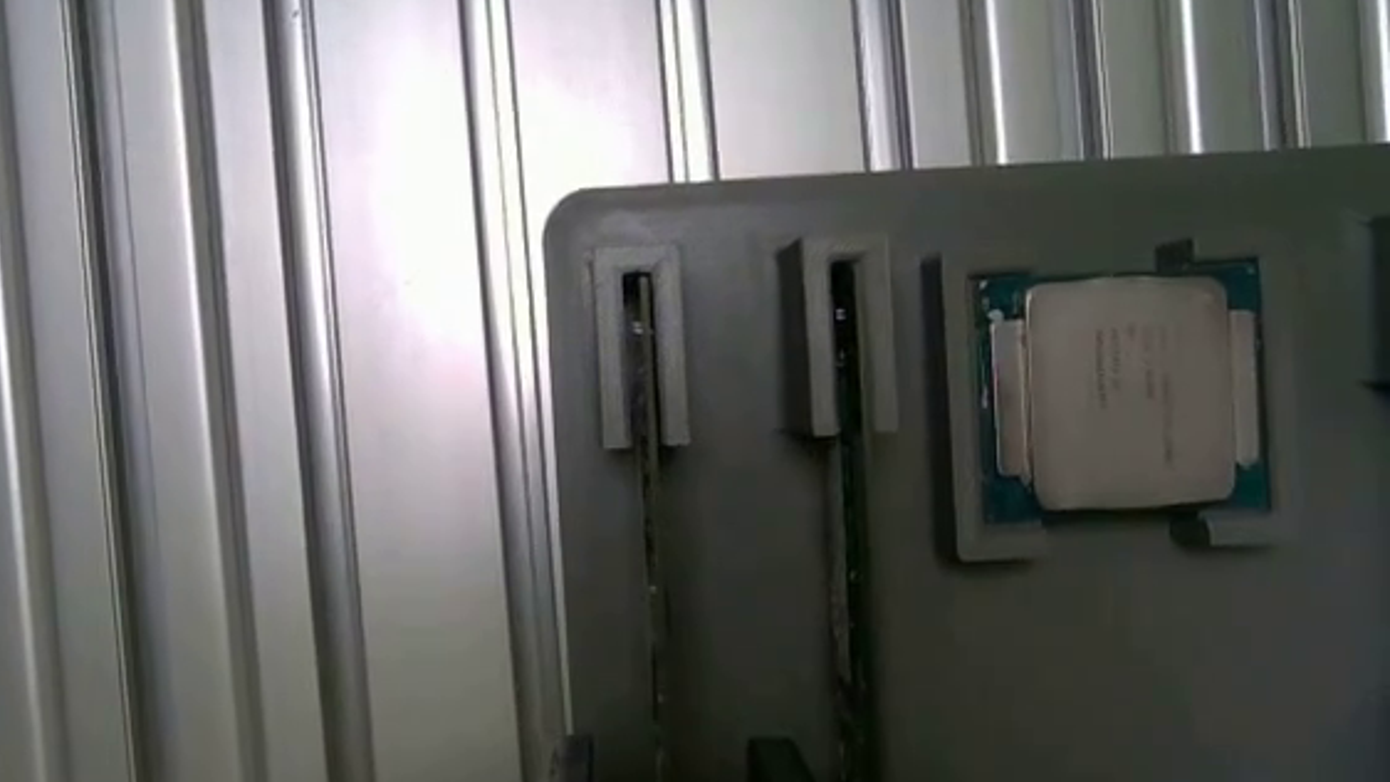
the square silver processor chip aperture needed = 1.5 in.
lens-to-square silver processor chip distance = 6.9 in.
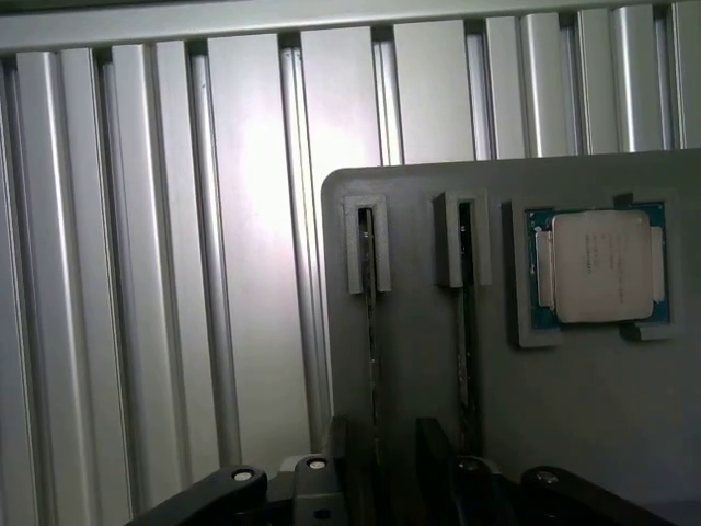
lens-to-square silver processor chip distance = 6.4 in.
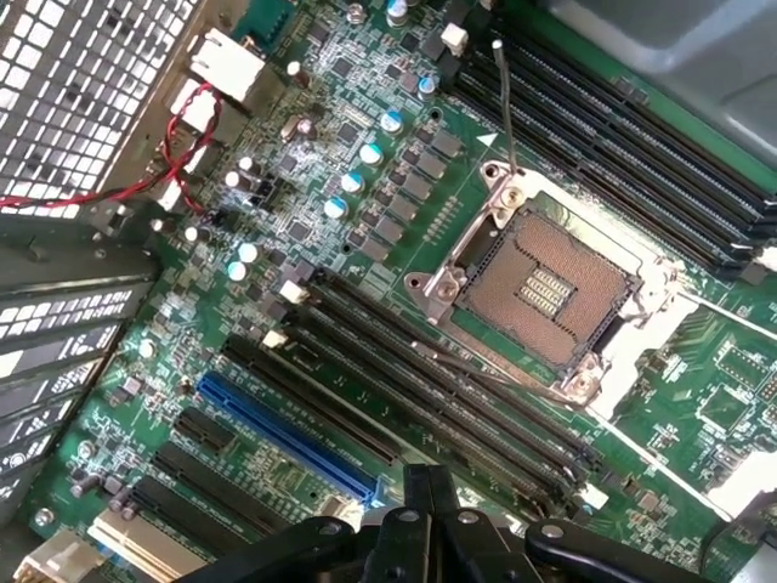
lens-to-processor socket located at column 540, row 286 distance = 8.0 in.
